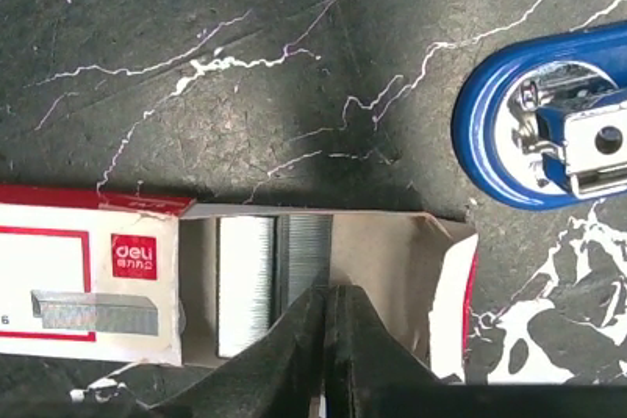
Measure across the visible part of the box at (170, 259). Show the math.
Actual size ~ 3.8 cm
Opposite edges: (163, 363), (175, 197)
Size in pixels = sqrt((175 - 163)**2 + (363 - 197)**2) = 166 px
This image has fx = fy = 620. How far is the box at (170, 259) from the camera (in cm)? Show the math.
Depth = focal length * actual size / size in pixels = 620 * 3.8 / 166 = 14.2 cm
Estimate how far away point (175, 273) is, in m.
0.135
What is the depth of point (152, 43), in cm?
13.6
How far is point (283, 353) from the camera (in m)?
0.098
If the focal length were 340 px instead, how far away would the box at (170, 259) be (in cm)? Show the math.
Depth = focal length * actual size / size in pixels = 340 * 3.8 / 166 = 7.8 cm
